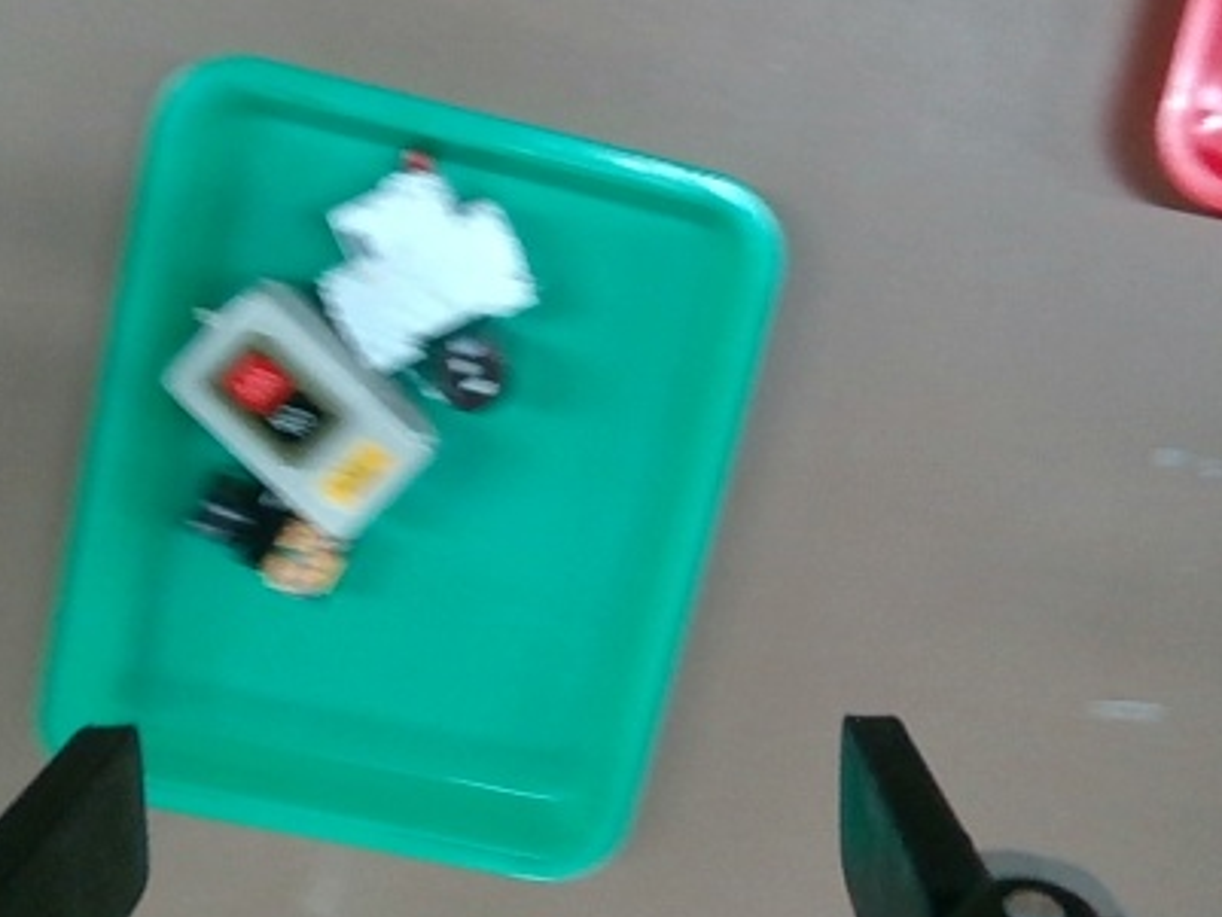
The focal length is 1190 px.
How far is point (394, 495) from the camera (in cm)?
53.0
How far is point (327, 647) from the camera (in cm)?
54.1
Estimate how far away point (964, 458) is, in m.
0.544
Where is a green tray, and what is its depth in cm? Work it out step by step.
Location: (458, 708)
Edges: (311, 833), (487, 117)
Span in pixels = sqrt((487 - 311)**2 + (833 - 117)**2) = 737 px
True span ~ 32.6 cm
Distance = focal length * true span / span in pixels = 1190 * 32.6 / 737 = 52.6 cm
